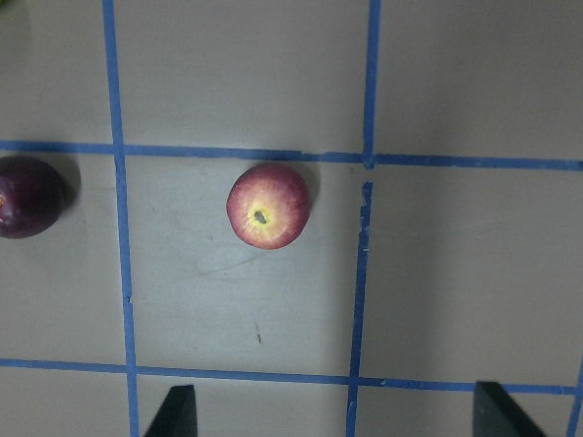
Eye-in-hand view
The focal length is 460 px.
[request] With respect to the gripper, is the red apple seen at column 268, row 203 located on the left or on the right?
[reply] Left
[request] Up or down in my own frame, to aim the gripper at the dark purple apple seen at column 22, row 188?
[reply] Up
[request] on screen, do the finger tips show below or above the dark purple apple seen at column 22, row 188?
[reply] Below
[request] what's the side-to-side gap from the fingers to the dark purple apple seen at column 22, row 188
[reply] 24.9 centimeters to the left
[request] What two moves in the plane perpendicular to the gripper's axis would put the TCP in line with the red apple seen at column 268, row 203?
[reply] 3.8 centimeters to the left; 5.3 centimeters up
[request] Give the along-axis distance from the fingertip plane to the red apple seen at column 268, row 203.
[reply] 23.4 centimeters
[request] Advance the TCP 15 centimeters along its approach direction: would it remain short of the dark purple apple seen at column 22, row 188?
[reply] Yes
